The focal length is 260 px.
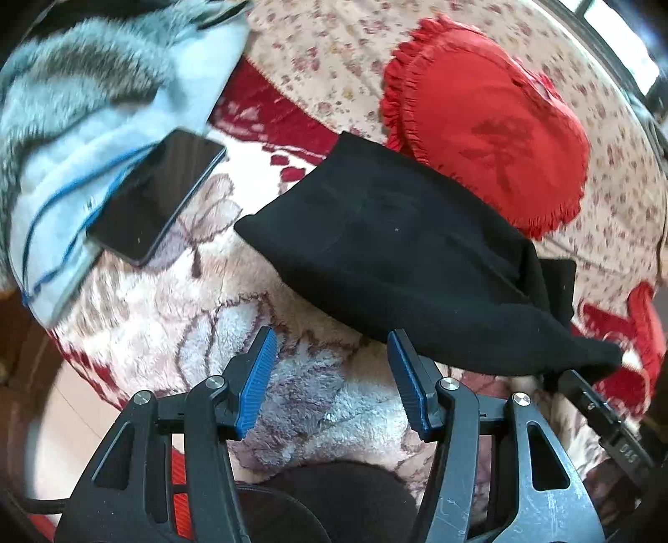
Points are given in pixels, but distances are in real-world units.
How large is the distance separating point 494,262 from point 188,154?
0.352m

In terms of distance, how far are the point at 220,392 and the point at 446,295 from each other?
18.7 cm

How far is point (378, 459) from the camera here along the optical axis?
15.5cm

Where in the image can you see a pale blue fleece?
(84, 125)

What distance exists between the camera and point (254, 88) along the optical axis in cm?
29.5

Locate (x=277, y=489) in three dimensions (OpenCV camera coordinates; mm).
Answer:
(-38, 154, 133)

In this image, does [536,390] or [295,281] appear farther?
[536,390]

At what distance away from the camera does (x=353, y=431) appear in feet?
0.513

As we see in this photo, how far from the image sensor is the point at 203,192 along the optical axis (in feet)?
0.681

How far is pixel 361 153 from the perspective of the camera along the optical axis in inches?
11.69

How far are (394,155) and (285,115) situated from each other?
0.164 meters

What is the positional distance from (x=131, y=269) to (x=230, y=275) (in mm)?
87

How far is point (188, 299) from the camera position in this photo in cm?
16.5

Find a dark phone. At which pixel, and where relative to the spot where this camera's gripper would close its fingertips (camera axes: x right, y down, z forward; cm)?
[157,196], offset (-15.5, -10.3, 5.4)

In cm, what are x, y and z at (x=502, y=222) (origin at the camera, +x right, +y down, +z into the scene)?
(22.4, -6.6, 27.6)

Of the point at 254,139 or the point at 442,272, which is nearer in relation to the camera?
the point at 442,272

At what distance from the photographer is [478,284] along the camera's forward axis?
221 mm

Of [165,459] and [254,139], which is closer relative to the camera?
[165,459]

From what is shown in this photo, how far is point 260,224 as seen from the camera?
0.180 m
